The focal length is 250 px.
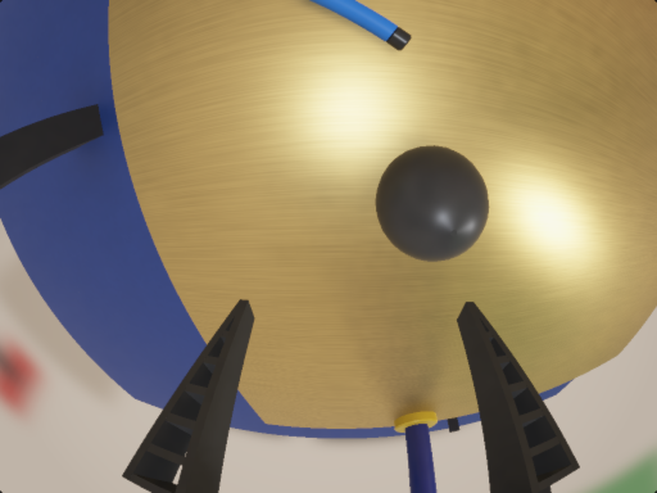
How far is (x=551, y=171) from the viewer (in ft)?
0.481

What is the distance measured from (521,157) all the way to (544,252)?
11.1 cm

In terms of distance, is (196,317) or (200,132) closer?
(200,132)

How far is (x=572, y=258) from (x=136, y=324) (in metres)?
2.799

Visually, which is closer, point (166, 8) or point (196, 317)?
point (166, 8)

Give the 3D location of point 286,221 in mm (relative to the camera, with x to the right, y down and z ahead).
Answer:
(-31, -18, 185)

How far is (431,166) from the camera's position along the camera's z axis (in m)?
0.108

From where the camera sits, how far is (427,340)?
0.858 ft

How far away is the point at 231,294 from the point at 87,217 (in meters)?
1.945

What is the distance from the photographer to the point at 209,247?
0.201 meters

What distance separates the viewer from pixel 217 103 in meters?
0.137

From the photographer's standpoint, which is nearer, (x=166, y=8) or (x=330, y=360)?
(x=166, y=8)

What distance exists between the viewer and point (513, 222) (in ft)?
0.576

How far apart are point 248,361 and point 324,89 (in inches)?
12.38

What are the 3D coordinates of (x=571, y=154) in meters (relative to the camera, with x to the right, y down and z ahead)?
(0.206, -0.078, 0.135)

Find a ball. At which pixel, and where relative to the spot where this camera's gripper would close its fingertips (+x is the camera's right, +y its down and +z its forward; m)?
(431, 203), offset (0.032, -0.051, -0.009)

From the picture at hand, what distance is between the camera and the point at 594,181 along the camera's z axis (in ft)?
0.469

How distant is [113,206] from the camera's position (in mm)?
1195
